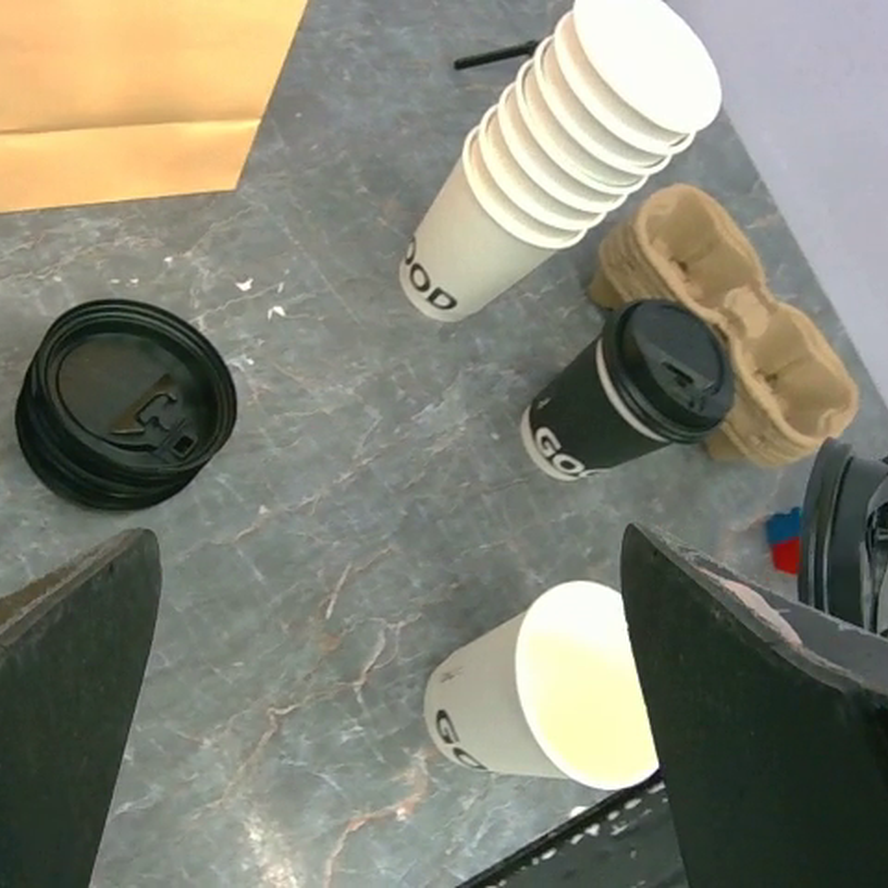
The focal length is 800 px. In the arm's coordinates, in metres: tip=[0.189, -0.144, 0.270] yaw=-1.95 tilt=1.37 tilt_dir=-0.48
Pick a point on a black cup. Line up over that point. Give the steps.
Black cup: at (637, 398)
Spot straight below the gripper: (140, 723)
Error right in the image ≈ 0.221 m
Error up in the image ≈ 0.167 m
Image right, in the arm's axes = (cos(yaw), sin(yaw)) = (cos(-1.95), sin(-1.95)) = (-0.370, -0.929)
Image up, in the arm's axes = (-sin(yaw), cos(yaw)) = (0.929, -0.370)
Move = error right × image right + error up × image up = 0.221 × (-0.370, -0.929) + 0.167 × (0.929, -0.370) = (0.073, -0.267) m
New position = tip + move = (0.189, -0.144) + (0.073, -0.267) = (0.262, -0.411) m
Length of the move = √(0.073² + (-0.267)²) = 0.277 m
Lined up before the move (within 0.02 m)? 0.277 ≥ 0.02, so no
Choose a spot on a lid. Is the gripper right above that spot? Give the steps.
Lid: at (676, 370)
Spot straight below the gripper: (140, 723)
Error right in the image ≈ 0.249 m
Error up in the image ≈ 0.189 m
Image right, in the arm's axes = (cos(yaw), sin(yaw)) = (cos(-1.95), sin(-1.95)) = (-0.370, -0.929)
Image up, in the arm's axes = (-sin(yaw), cos(yaw)) = (0.929, -0.370)
Move = error right × image right + error up × image up = 0.249 × (-0.370, -0.929) + 0.189 × (0.929, -0.370) = (0.083, -0.301) m
New position = tip + move = (0.189, -0.144) + (0.083, -0.301) = (0.272, -0.445) m
Length of the move = √(0.083² + (-0.301)²) = 0.312 m
Lined up (within 0.02 m)? 0.312 ≥ 0.02, so no
